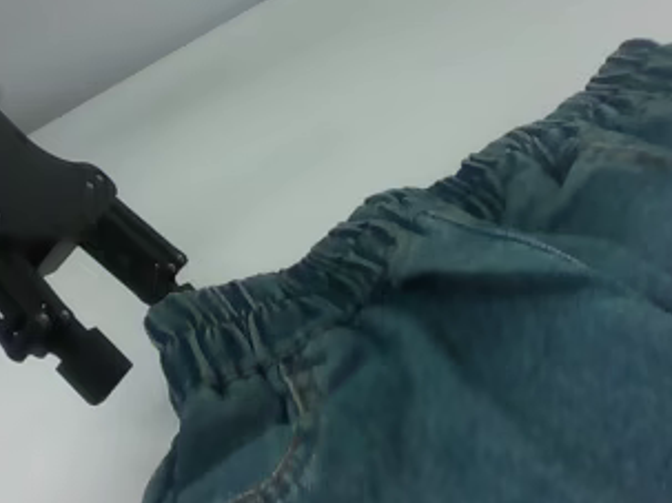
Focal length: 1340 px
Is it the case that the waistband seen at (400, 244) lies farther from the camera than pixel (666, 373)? yes
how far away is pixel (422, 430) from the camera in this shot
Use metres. 0.419 metres
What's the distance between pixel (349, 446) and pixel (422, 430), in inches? 0.9 inches
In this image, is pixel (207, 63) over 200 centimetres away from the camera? no
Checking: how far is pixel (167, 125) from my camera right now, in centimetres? 72.7 centimetres
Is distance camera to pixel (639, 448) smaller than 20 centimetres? no
